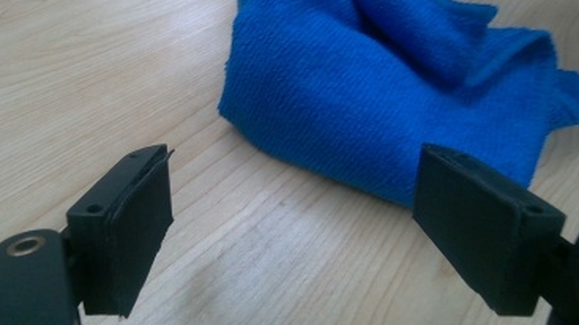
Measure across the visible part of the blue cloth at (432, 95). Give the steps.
Actual span ≈ 13.9 cm
Edges: (235, 20), (545, 138)
Span in the image = sqrt((545 - 235)^2 + (138 - 20)^2) = 332 px
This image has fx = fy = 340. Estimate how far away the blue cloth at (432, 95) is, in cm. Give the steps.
Depth = focal length * actual span / span in the image = 340 * 13.9 / 332 = 14.2 cm
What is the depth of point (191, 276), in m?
0.133
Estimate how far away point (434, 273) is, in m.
0.134
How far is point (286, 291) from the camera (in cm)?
13.0
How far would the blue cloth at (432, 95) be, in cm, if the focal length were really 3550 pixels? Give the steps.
Depth = focal length * actual span / span in the image = 3550 * 13.9 / 332 = 148.6 cm
